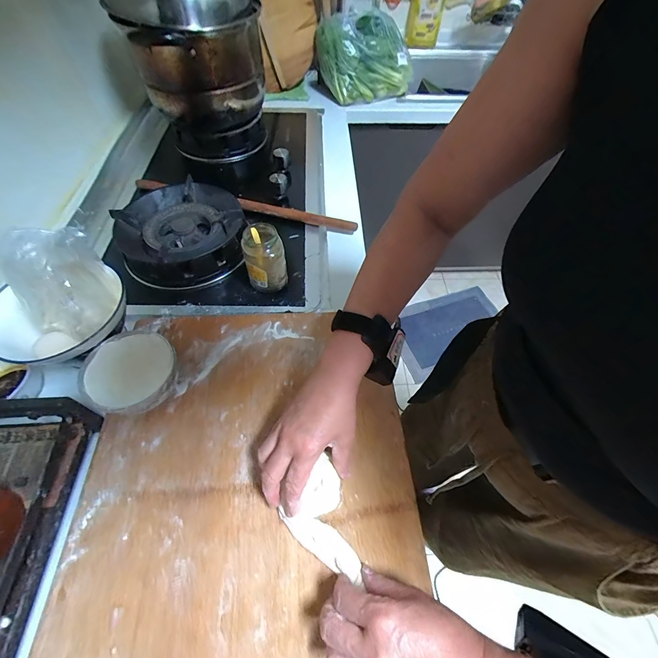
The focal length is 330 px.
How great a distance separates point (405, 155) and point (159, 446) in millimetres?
1172

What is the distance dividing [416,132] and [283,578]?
50.11 inches

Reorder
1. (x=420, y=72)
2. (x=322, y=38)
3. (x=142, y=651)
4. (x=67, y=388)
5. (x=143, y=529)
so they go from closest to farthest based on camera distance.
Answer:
1. (x=142, y=651)
2. (x=143, y=529)
3. (x=67, y=388)
4. (x=322, y=38)
5. (x=420, y=72)

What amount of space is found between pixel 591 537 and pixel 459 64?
5.454ft

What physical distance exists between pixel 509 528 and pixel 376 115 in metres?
1.14

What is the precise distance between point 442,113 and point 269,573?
1.35 metres

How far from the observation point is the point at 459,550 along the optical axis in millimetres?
585

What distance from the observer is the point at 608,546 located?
0.925ft

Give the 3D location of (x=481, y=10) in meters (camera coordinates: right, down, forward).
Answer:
(0.552, -1.153, 1.179)

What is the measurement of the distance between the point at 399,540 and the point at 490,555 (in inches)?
9.28

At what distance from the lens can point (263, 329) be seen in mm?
522

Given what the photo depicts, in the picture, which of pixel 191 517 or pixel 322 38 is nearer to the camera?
pixel 191 517

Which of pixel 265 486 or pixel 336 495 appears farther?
pixel 336 495

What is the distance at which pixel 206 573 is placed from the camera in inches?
13.64

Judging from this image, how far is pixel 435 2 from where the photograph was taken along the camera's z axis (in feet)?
4.03

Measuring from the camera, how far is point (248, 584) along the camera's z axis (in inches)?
13.47

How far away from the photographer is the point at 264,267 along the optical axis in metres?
0.52

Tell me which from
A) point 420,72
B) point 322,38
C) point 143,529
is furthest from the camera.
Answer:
point 420,72

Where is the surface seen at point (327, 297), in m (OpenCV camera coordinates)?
(-0.002, -0.056, 0.583)

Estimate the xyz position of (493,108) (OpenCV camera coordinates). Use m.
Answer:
(0.129, -0.172, 0.255)

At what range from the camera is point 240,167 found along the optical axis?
842mm

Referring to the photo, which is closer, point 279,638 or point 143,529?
point 279,638

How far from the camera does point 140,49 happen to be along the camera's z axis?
1.947 ft
